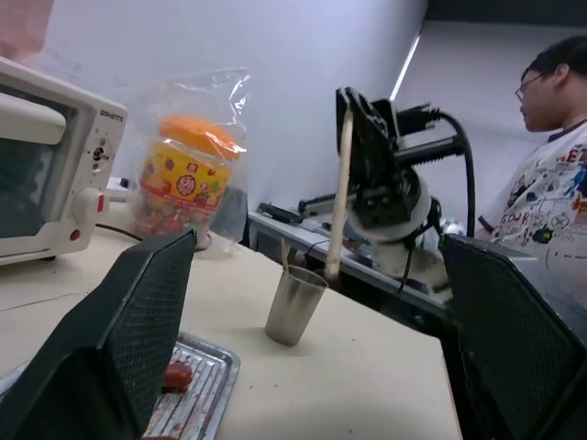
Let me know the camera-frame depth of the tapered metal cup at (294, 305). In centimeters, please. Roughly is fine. Depth: 43 centimeters.
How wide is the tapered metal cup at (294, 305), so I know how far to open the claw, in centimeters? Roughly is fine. It measures about 5 centimeters.
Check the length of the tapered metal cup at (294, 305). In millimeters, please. 97 millimeters end to end.
